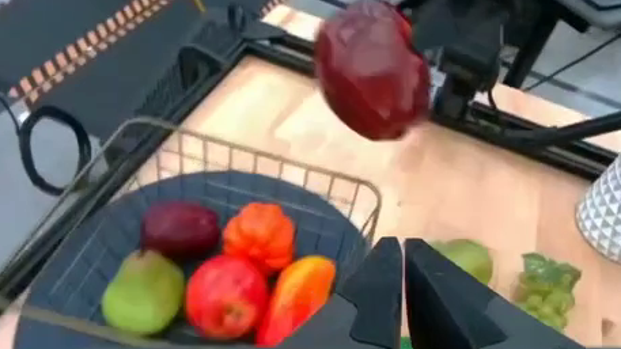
The red apple located at (224, 300) vs the point at (392, 68): is the first one nearer the camera? Return a boolean.
False
How far off is the point at (411, 48) from whoever took this picture?
27.3 centimeters.
Which one's nearer, the point at (283, 37) or the green pear located at (144, 291)?
The green pear located at (144, 291).
In the actual world, the green pear located at (144, 291) is how far from the red apple located at (224, 300)?
7.4 centimeters.
Is the point at (258, 80) in front of the point at (124, 33), as seen from the camera? Return a boolean.
True
As seen in the photo, which lies farther from the camera: the point at (423, 330) or the point at (313, 189)?
The point at (313, 189).
Based on this photo, what's the distance between the point at (124, 33) and the point at (392, 68)?
215.7 centimeters.
